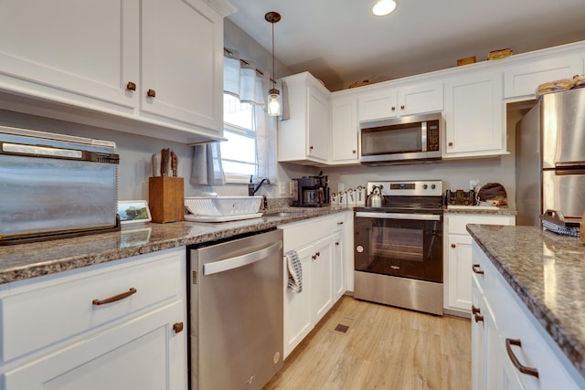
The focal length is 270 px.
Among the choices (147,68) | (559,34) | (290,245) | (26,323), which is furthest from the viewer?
(559,34)

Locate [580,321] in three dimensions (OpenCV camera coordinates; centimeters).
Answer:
(38, 17, 35)

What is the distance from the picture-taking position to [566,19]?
2158mm

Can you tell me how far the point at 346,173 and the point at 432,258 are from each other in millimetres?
1419

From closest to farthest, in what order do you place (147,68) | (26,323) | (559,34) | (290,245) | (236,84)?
(26,323) → (147,68) → (290,245) → (236,84) → (559,34)

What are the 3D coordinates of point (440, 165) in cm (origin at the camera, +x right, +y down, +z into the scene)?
(157, -31, 281)

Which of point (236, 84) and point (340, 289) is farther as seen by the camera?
point (340, 289)

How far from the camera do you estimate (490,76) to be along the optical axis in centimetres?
234

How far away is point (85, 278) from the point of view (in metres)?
0.69

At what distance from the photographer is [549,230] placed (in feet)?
3.34

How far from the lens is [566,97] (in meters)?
1.88

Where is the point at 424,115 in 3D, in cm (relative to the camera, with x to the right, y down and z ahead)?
(124, -75, 249)

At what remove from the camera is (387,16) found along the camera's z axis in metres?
2.11

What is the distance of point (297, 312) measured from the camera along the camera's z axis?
1.70 m

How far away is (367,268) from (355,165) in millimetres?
1262

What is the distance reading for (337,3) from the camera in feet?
6.37

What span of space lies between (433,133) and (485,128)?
1.43 ft

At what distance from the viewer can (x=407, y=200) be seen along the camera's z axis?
9.37 feet

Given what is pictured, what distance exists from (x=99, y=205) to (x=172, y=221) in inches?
16.6

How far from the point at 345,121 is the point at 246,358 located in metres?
2.50

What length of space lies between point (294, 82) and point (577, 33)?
251 centimetres

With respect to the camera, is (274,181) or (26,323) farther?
(274,181)

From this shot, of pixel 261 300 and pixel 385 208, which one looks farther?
pixel 385 208
